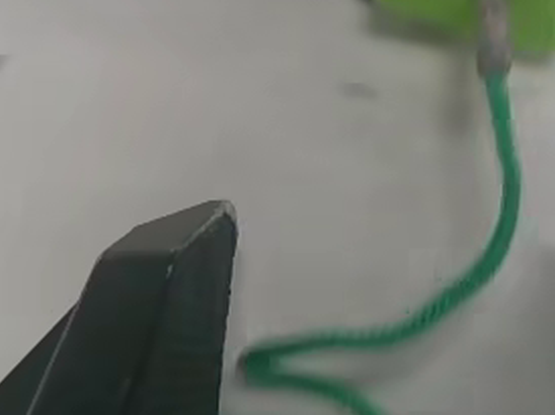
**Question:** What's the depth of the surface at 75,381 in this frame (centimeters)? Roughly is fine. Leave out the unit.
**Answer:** 7

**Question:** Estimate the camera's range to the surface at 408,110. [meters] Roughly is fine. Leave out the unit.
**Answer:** 0.12

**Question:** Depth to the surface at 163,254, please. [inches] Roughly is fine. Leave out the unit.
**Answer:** 3

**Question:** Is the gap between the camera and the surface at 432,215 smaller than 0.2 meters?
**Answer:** yes

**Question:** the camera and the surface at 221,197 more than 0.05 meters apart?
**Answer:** yes

